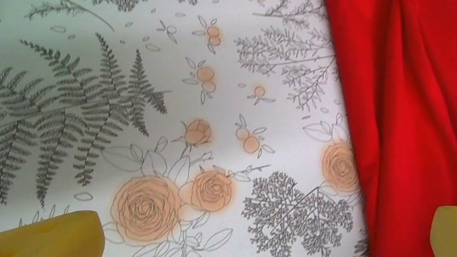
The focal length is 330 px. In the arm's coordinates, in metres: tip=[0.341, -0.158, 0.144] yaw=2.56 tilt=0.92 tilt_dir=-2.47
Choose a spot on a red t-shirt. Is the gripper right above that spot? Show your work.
Red t-shirt: at (411, 111)
Where the gripper would land: (189, 235)
Gap right in the picture ≈ 0.182 m
Gap up in the picture ≈ 0.100 m
Picture right, in the arm's axes = (cos(yaw), sin(yaw)) = (cos(2.56), sin(2.56)) = (-0.836, 0.549)
Picture up, in the arm's axes = (-sin(yaw), cos(yaw)) = (-0.549, -0.836)
Move = gap right * picture right + gap up * picture up = 0.182 * (-0.836, 0.549) + 0.100 * (-0.549, -0.836) = (-0.207, 0.016) m
Goal = tip + move = (0.341, -0.158) + (-0.207, 0.016) = (0.134, -0.142) m
Distance to move = sqrt((-0.207)^2 + 0.016^2) = 0.208 m
Lined up (within 0.02 m)? 0.208 >= 0.02, so no
